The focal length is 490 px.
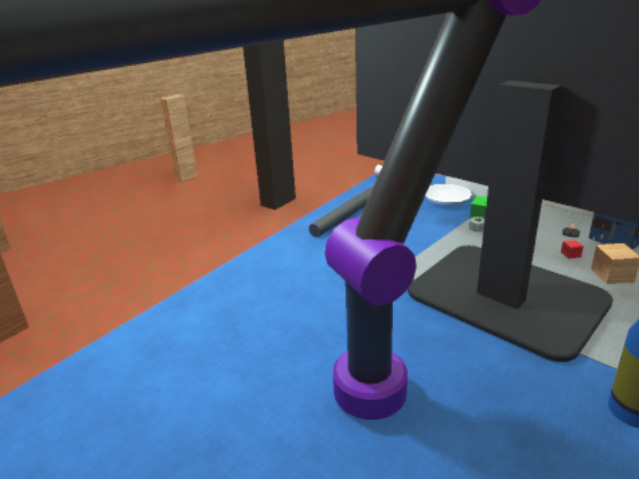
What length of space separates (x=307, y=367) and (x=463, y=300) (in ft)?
0.733

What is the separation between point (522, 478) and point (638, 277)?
395 mm

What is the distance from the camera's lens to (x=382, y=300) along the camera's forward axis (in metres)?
0.431

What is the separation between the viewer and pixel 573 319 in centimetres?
59.6

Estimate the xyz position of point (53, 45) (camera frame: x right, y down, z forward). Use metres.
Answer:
(-0.141, -0.103, 0.259)

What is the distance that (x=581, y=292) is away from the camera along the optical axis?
642mm

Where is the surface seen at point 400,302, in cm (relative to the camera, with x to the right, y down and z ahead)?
(10.8, 8.3, 66.3)

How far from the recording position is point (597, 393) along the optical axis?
0.509 metres

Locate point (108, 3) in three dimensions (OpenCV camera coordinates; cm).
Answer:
(-11.5, -12.9, 26.6)

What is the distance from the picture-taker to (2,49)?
25.0 cm

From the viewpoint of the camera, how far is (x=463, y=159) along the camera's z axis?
2.031 ft

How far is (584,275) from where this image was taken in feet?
2.278

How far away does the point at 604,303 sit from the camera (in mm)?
620

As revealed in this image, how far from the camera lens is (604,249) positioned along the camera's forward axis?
67.7 cm
